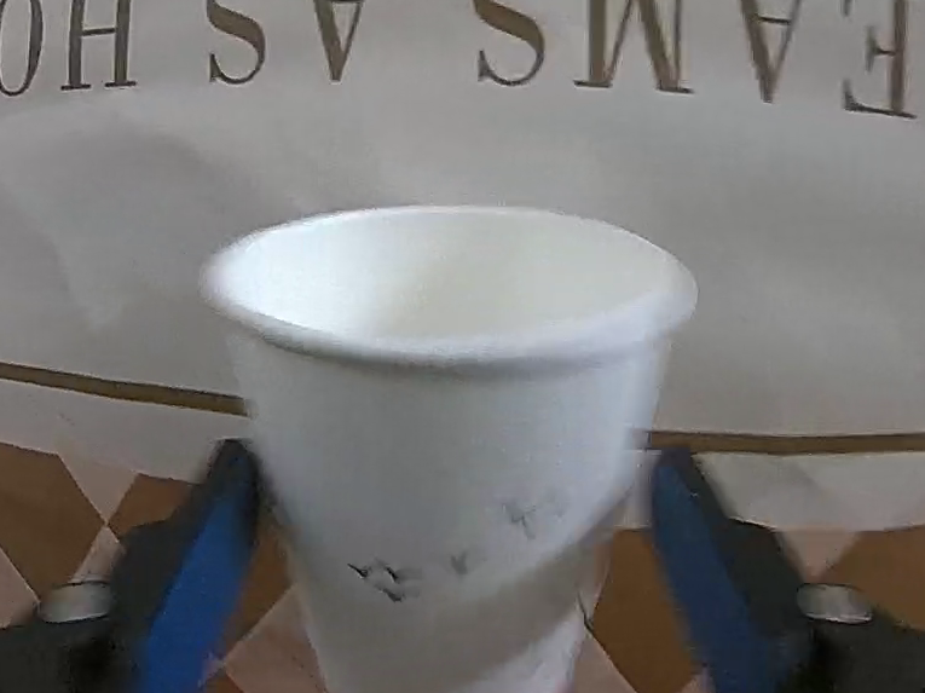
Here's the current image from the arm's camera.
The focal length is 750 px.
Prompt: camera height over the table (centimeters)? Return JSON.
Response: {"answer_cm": 15.3}

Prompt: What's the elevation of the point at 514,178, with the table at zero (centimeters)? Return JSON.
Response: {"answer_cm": 0.0}

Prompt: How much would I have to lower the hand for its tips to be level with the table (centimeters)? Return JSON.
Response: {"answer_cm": 3.2}

